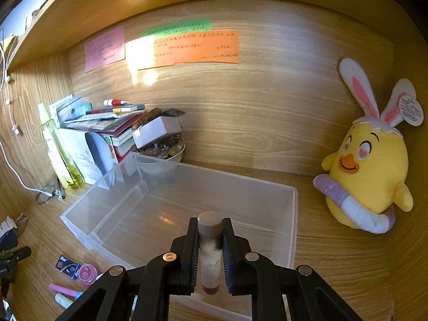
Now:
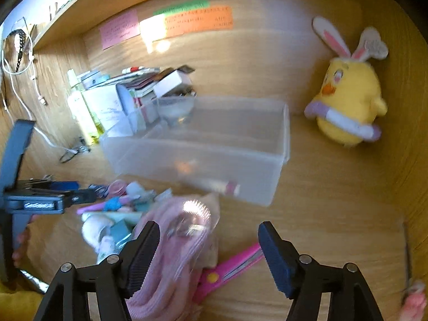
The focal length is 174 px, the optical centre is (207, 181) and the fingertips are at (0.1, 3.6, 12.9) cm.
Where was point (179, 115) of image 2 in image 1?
[162, 173]
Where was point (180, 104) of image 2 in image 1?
[162, 163]
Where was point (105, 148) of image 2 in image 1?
[69, 222]
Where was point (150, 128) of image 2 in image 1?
[127, 188]
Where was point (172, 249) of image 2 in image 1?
out of view
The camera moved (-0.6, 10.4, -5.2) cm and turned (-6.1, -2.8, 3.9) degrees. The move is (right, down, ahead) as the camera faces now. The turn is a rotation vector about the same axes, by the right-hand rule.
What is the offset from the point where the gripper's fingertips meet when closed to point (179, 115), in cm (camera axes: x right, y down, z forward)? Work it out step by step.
Match in image 1: (162, 173)
Lens distortion: too large to triangulate
Depth by eye: about 32.3 cm
Right of the camera: about -5.6 cm
Down from the camera: about -13.0 cm
From the fingertips = (right, down, depth) - fingertips = (-5.6, -13.0, 32.3) - (0.1, 3.6, 12.9) = (-5.7, -16.6, 19.4) cm
Would the fingertips close on that exact spot? no
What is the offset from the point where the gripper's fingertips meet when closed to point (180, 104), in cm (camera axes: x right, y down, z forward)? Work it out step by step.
Match in image 1: (162, 163)
Lens distortion: too large to triangulate
Depth by eye: about 30.4 cm
Right of the camera: about -5.2 cm
Down from the camera: about -14.6 cm
From the fingertips = (right, down, depth) - fingertips = (-5.2, -14.6, 30.4) - (0.1, 3.6, 12.9) = (-5.3, -18.2, 17.5) cm
Would the fingertips close on that exact spot? no
